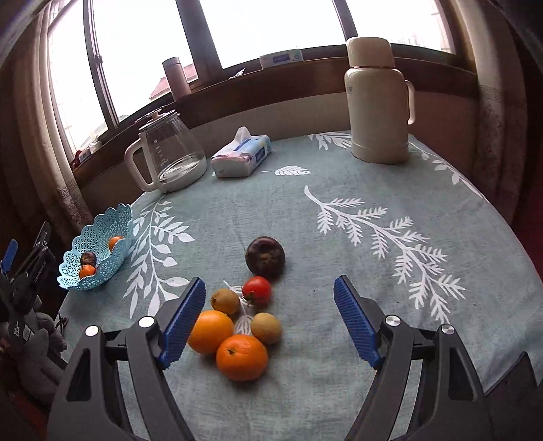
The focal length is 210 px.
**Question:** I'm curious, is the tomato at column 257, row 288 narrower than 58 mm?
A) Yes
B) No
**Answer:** A) Yes

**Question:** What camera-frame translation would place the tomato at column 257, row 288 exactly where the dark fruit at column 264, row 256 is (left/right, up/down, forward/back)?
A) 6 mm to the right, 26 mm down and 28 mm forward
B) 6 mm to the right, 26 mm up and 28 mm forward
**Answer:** B) 6 mm to the right, 26 mm up and 28 mm forward

